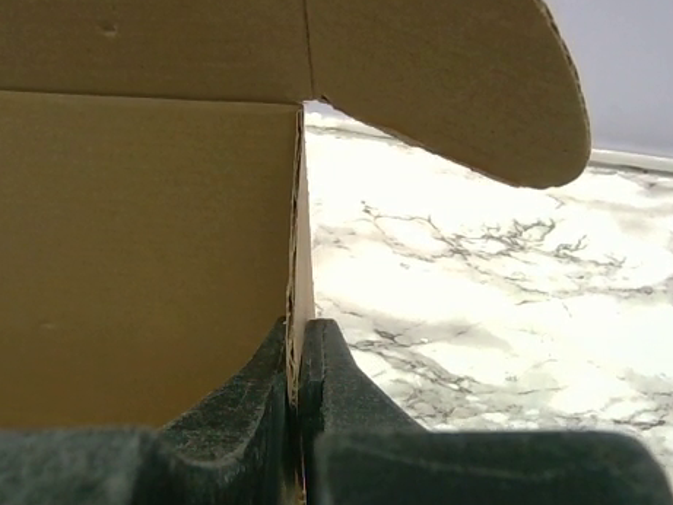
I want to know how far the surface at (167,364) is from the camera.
20.5 centimetres
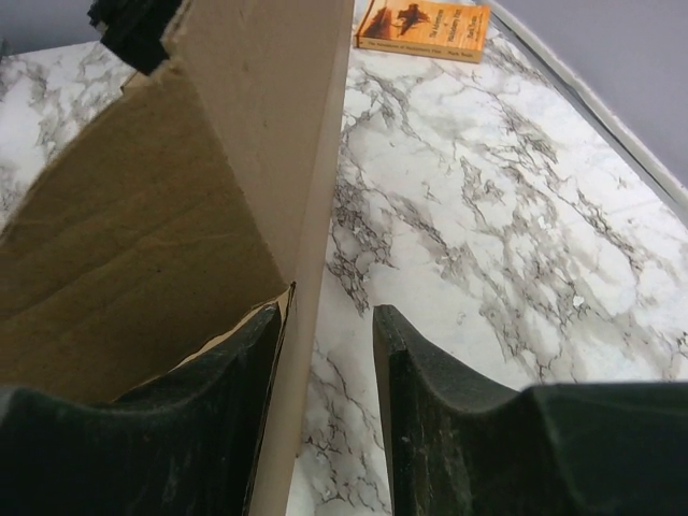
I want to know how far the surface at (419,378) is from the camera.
8.2 centimetres
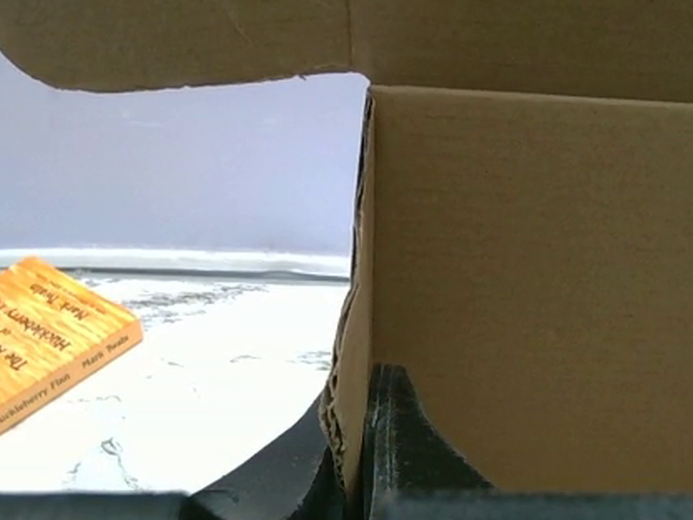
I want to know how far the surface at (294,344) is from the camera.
42.3 centimetres
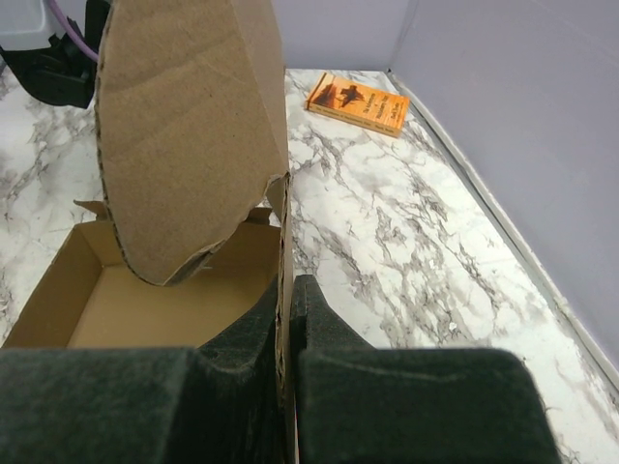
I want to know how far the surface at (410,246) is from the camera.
50.3 centimetres
